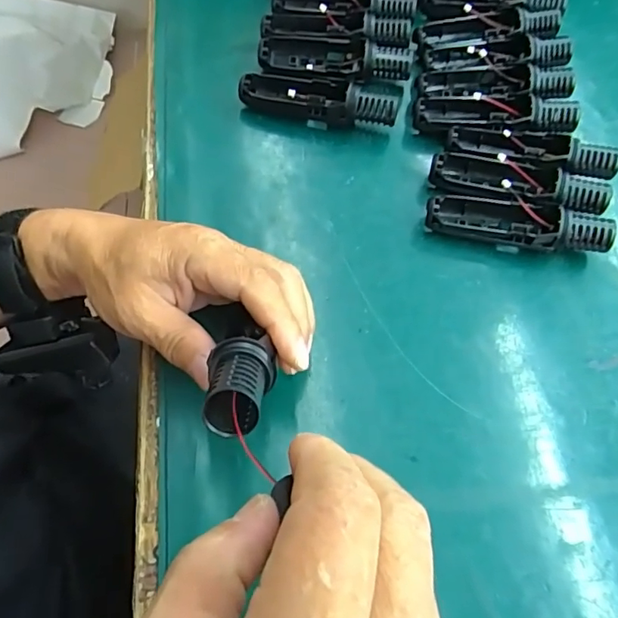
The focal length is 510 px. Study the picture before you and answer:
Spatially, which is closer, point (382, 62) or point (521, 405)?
point (521, 405)

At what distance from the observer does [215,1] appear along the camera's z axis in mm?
473

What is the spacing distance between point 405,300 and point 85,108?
1.370m

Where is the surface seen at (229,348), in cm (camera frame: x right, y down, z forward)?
(-3.5, 1.8, 23.0)

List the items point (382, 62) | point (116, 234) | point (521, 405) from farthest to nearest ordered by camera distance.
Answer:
point (382, 62) > point (521, 405) > point (116, 234)

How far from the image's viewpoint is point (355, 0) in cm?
43.6

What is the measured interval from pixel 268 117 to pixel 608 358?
0.301 meters

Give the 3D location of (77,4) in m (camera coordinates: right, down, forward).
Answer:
(-0.647, -0.850, 1.445)

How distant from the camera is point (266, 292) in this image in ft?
0.821

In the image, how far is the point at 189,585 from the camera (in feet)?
0.467

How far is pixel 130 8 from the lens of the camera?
4.989 feet

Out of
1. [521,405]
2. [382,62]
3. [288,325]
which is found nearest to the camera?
[288,325]

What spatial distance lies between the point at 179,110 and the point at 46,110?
3.818 feet

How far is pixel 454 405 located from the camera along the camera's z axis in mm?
316

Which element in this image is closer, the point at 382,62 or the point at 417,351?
the point at 417,351

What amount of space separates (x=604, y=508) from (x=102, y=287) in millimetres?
305

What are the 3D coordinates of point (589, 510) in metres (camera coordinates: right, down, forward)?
(0.159, 0.114, 0.290)

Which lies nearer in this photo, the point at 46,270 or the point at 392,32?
the point at 46,270

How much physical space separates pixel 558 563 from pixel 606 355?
0.434ft

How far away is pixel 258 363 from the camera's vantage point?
23.0 cm

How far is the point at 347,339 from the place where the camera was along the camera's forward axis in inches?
13.08

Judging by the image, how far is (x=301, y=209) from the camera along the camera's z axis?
14.71 inches

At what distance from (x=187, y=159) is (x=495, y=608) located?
0.353 meters
